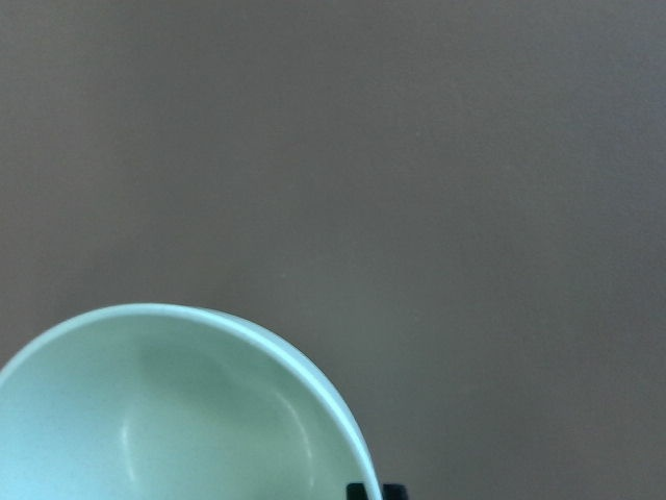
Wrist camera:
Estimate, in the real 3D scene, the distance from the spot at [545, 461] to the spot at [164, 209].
Around 0.170 metres.
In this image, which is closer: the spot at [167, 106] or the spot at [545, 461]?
The spot at [545, 461].
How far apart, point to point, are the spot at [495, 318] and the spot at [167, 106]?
Around 0.149 metres.
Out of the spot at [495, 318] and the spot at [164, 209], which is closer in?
The spot at [495, 318].
